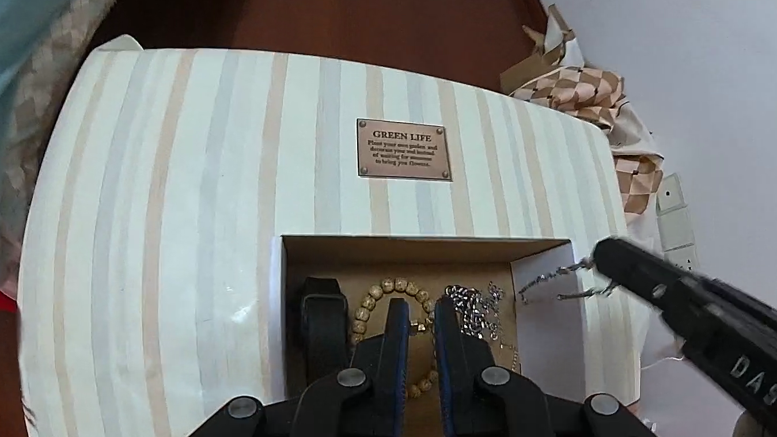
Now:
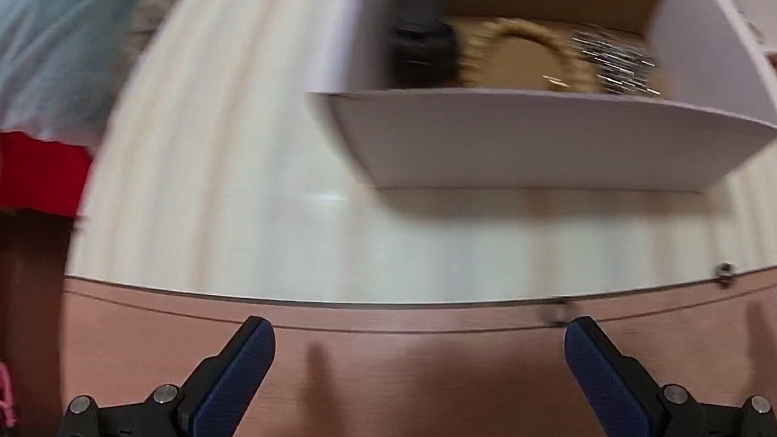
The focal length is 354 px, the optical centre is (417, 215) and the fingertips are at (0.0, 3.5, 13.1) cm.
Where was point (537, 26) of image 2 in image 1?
[414, 283]
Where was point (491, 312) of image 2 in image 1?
out of view
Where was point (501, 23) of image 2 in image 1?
[383, 288]
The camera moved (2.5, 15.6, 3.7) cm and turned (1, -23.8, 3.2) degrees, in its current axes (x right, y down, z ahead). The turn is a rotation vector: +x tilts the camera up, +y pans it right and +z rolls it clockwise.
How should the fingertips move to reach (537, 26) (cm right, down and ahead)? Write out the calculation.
In image 1: (414, 283)
Lens distortion: too large to triangulate
Estimated depth ≈ 17.7 cm
Right of the camera ≈ 7.0 cm
Down from the camera ≈ -11.0 cm
From the fingertips = (right, down, depth) − fingertips = (7.0, -11.0, 17.7) − (0.0, 3.5, 13.1) = (7.0, -14.5, 4.6) cm
If I closed now, would that point be between the fingertips? no
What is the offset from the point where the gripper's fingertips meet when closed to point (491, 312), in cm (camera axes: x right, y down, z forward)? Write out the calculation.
In image 1: out of view, so can't triangulate
Estimated depth ≈ 13.8 cm
Right of the camera ≈ 3.0 cm
Down from the camera ≈ 4.0 cm
From the fingertips = (right, down, depth) − fingertips = (3.0, 4.0, 13.8) − (0.0, 3.5, 13.1) = (3.0, 0.5, 0.7) cm
If I closed now, would that point be between the fingertips? maybe
